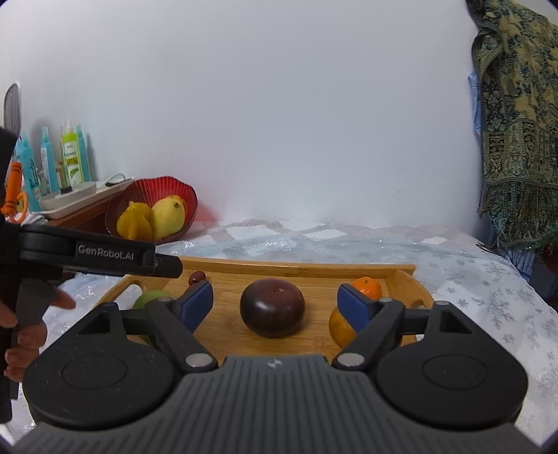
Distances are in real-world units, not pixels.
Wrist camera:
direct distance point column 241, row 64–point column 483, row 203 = 66.9 cm.
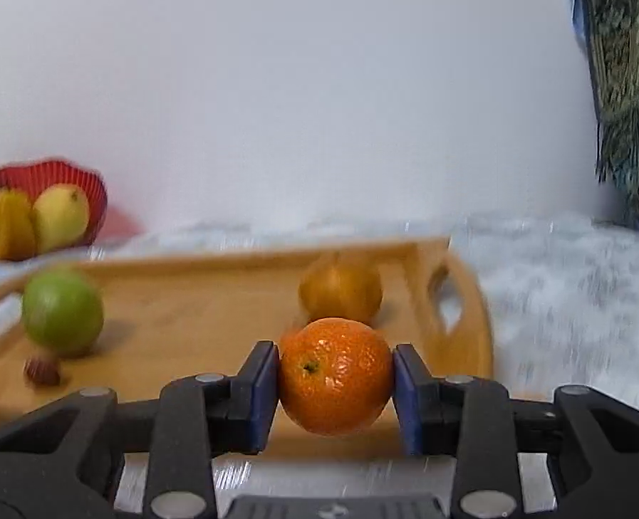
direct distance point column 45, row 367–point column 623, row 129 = 68.2 cm.
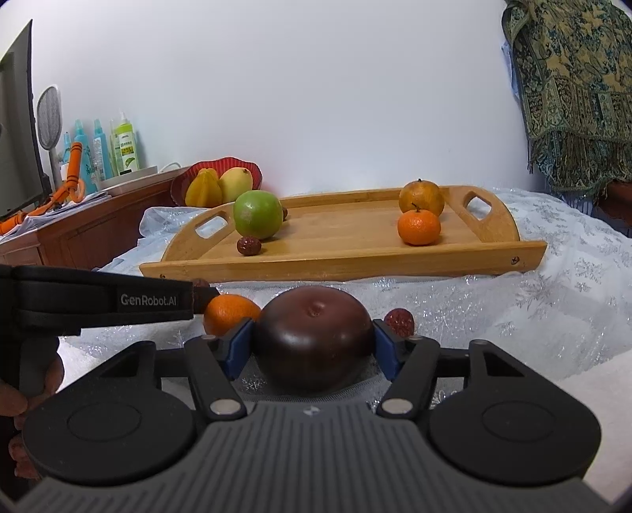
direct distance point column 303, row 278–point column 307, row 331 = 12.1 cm.
